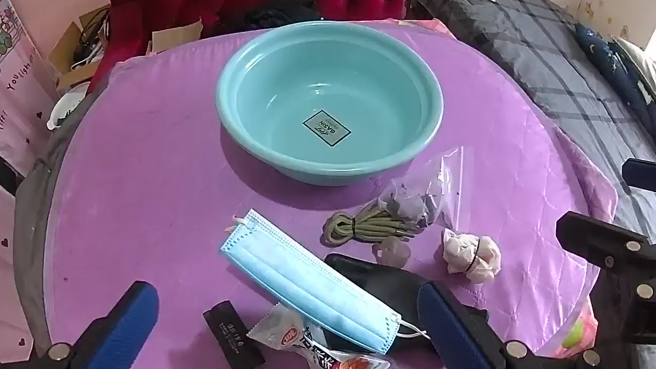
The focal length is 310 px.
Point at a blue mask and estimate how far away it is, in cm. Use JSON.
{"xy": [309, 286], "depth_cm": 25.8}
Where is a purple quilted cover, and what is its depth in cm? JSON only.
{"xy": [151, 183], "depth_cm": 40.0}
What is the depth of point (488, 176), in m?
0.366
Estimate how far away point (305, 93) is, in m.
0.457
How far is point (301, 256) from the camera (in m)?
0.269
